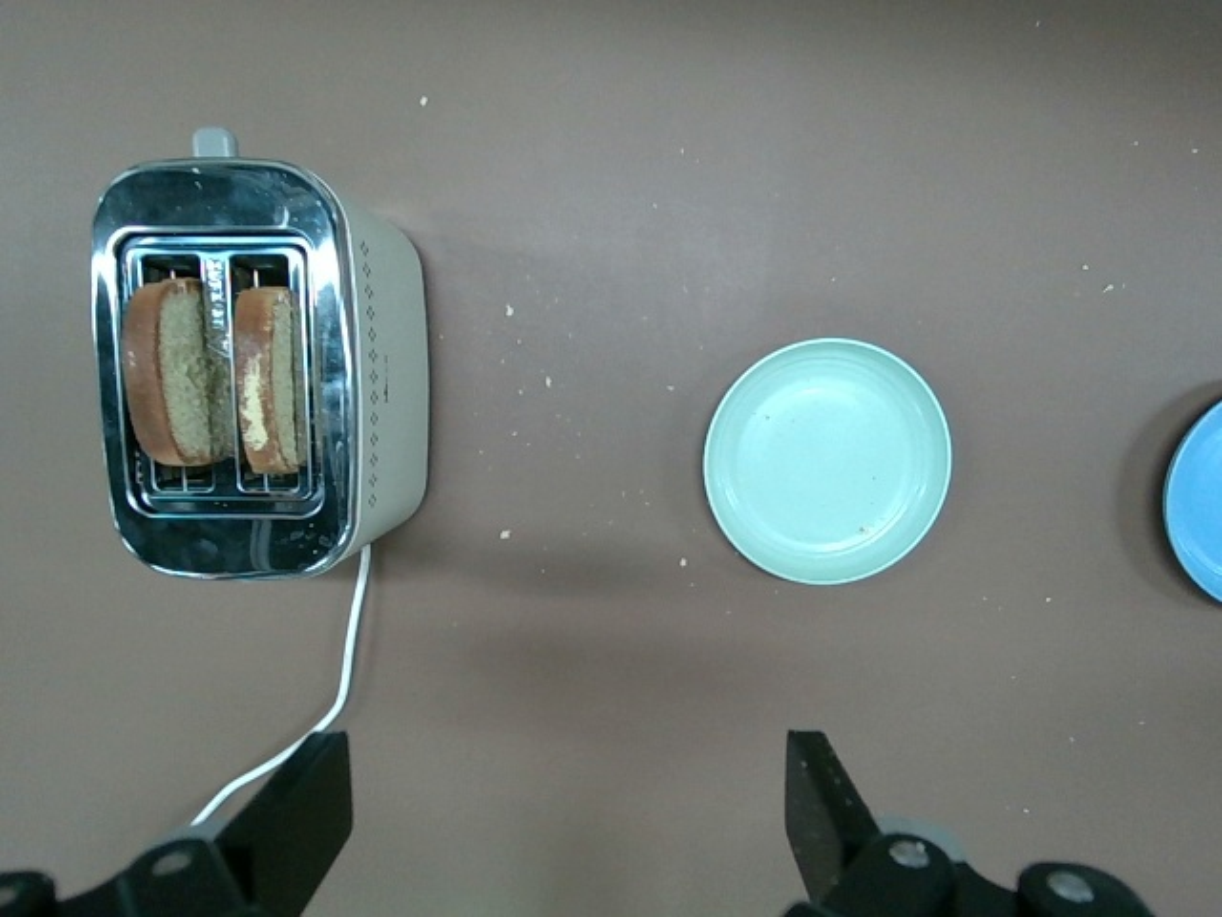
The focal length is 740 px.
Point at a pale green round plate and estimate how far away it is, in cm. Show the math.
Pixel: (829, 438)
Edge pixels: (705, 461), (949, 461)
Size in the image = 949 - 705 = 244 px
True size ≈ 19.6 cm
Distance from the camera = focal length × true size / size in the image = 740 × 19.6 / 244 = 59.4 cm
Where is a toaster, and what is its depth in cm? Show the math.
Pixel: (231, 220)
Edge pixels: (252, 159), (271, 577)
Size in the image = √((271 - 252)² + (577 - 159)²) = 418 px
True size ≈ 24.4 cm
Distance from the camera = focal length × true size / size in the image = 740 × 24.4 / 418 = 43.2 cm
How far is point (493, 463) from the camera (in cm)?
61.7
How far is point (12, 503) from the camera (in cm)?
62.8
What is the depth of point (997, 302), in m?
0.595
